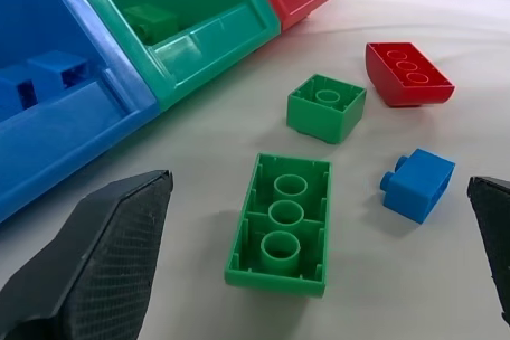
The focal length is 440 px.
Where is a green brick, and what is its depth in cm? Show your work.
Pixel: (280, 254)
Edges: (240, 219), (328, 230)
Size in the image = √((328 - 240)² + (230 - 219)²) = 89 px
Physical size ≈ 3.0 cm
Distance from the camera = focal length × physical size / size in the image = 440 × 3.0 / 89 = 14.8 cm
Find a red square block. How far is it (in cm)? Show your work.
Pixel: (406, 79)
Edges: (368, 74), (441, 74)
Size in the image = 441 - 368 = 73 px
Physical size ≈ 4.6 cm
Distance from the camera = focal length × physical size / size in the image = 440 × 4.6 / 73 = 27.7 cm
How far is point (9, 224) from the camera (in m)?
0.175
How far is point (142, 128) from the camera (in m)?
0.233
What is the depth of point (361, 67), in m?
0.307
